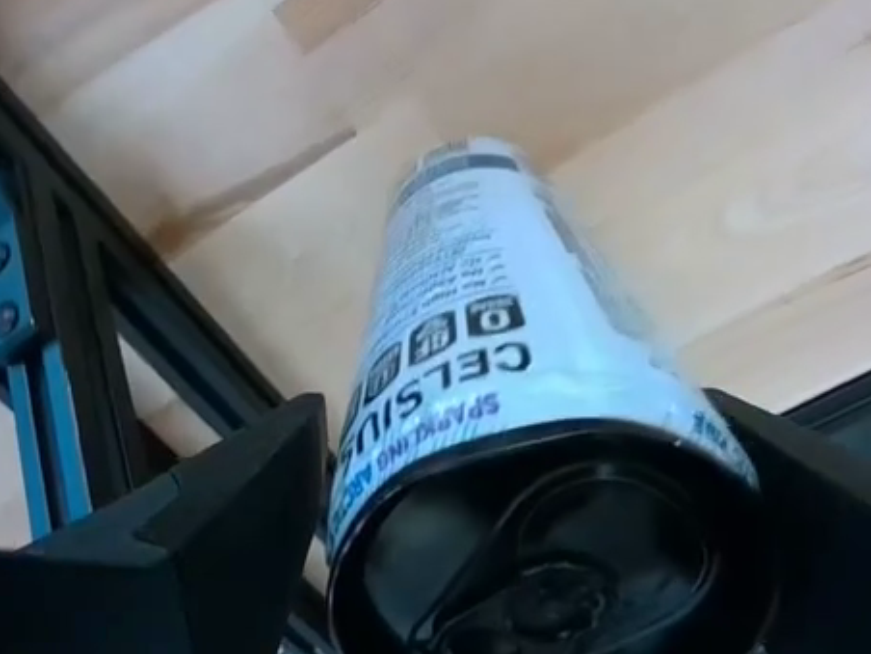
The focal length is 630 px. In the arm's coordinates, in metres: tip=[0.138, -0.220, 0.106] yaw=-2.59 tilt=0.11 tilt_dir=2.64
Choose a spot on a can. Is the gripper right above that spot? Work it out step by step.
Can: pixel (546, 531)
Spot straight below the gripper: (506, 424)
Offset right in the picture ≈ 0.001 m
Offset up in the picture ≈ 0.007 m, ignoring height (the point only appears below the landing spot because of the viewpoint)
Picture right, in the arm's axes = (cos(yaw), sin(yaw)) = (cos(-2.59), sin(-2.59)) = (-0.852, -0.524)
Picture up, in the arm's axes = (-sin(yaw), cos(yaw)) = (0.524, -0.852)
Move = offset right · picture right + offset up · picture up = 0.001 · (-0.852, -0.524) + 0.007 · (0.524, -0.852) = (0.003, -0.006) m
New position = tip + move = (0.138, -0.220) + (0.003, -0.006) = (0.141, -0.226) m
Distance to move = √(0.003² + (-0.006)²) = 0.007 m
Lined up (within 0.02 m)? 0.007 < 0.02, so yes
